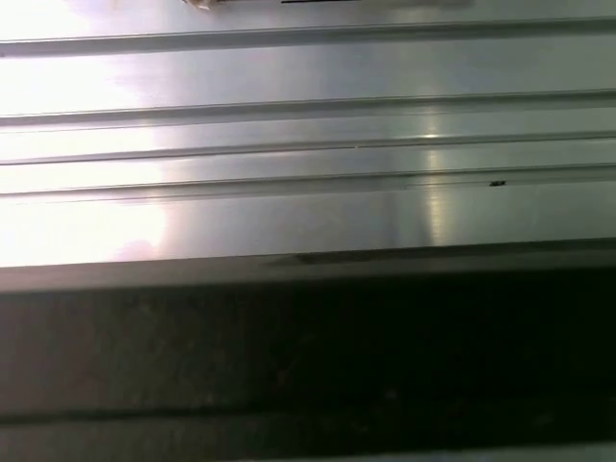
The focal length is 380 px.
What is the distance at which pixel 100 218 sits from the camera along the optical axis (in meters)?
0.209

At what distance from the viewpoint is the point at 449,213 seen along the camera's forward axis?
21.0cm

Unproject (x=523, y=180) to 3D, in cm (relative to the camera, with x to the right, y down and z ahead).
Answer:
(12.0, -3.0, 21.0)

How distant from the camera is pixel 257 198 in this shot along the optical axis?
0.210 metres

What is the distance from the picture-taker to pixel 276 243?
0.689 ft

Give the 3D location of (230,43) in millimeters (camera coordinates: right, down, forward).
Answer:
(-40, -102, 202)

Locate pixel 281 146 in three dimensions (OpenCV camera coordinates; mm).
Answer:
(-13, -48, 208)

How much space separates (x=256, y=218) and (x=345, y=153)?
0.060 meters

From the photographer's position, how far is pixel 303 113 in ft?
0.680

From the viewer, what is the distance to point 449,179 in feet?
0.690

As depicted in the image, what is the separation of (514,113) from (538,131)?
0.65 inches

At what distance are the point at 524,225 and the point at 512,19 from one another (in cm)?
11.1

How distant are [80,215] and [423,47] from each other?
0.684 ft

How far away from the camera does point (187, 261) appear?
207 millimetres

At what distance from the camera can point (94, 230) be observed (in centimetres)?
20.9

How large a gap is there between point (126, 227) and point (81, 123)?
0.061 meters

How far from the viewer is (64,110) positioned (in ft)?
0.665
